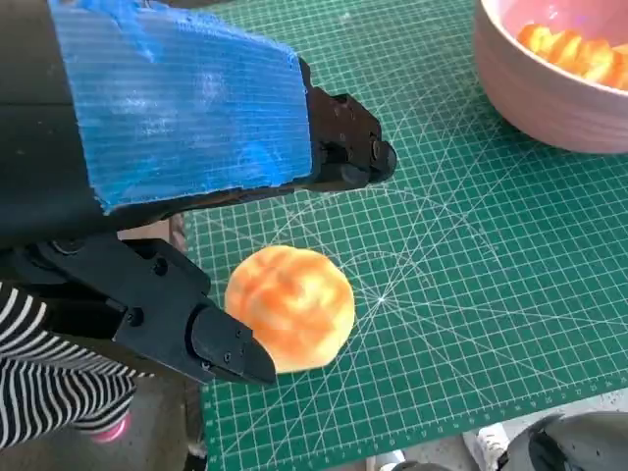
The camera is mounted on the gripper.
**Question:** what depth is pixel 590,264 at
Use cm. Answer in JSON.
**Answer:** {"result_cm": 25.7}

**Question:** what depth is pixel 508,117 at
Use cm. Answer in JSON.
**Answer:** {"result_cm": 27.6}

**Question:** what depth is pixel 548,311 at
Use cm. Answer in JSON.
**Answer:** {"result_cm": 24.5}

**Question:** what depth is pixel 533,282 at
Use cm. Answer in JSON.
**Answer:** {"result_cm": 25.3}

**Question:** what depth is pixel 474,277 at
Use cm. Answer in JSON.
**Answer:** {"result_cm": 25.7}

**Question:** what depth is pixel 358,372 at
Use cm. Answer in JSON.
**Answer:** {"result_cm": 23.3}

